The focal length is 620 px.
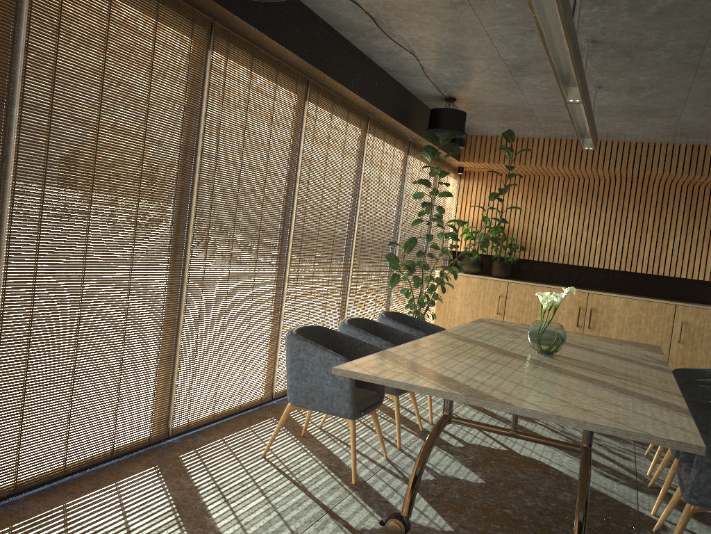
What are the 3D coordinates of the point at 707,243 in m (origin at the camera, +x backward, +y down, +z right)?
(-9.45, -0.37, 5.40)

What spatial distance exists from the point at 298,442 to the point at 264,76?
9.75 feet

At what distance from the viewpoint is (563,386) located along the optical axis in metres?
3.61

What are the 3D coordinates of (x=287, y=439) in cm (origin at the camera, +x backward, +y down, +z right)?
(-488, 137, -54)

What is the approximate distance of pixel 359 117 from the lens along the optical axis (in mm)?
6830

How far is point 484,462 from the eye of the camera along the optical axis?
492 centimetres

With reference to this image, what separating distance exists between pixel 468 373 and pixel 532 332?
130cm

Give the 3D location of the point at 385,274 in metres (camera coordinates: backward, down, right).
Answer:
(-8.20, 0.10, 0.40)

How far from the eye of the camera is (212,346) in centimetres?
488

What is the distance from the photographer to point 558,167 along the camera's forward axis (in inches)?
364

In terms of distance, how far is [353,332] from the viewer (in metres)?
5.16

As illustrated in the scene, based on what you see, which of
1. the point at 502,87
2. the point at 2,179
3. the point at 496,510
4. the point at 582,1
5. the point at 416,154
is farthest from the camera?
the point at 416,154

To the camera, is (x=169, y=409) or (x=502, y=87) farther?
(x=502, y=87)

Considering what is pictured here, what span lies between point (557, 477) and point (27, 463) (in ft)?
12.1

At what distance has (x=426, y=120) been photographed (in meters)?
8.19

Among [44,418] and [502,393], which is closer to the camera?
[502,393]

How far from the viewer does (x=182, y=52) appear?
4.15 meters

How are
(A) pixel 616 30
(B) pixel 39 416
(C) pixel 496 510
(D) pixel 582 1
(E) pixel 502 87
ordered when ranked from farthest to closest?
(E) pixel 502 87 > (A) pixel 616 30 > (D) pixel 582 1 > (C) pixel 496 510 > (B) pixel 39 416

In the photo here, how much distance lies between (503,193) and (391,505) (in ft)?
16.8

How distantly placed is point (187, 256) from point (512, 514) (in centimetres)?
285

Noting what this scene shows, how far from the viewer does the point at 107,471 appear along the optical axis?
154 inches

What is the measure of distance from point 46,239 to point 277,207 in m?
2.38
